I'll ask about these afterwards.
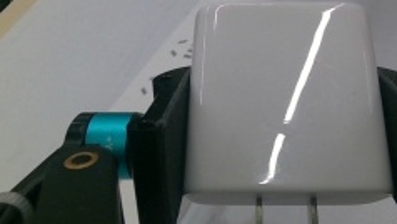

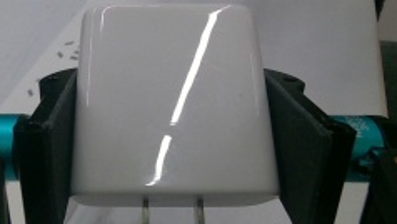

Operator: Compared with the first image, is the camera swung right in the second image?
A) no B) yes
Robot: B)
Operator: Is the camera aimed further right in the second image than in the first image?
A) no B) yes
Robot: B)
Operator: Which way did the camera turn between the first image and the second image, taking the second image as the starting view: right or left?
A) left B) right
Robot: A)
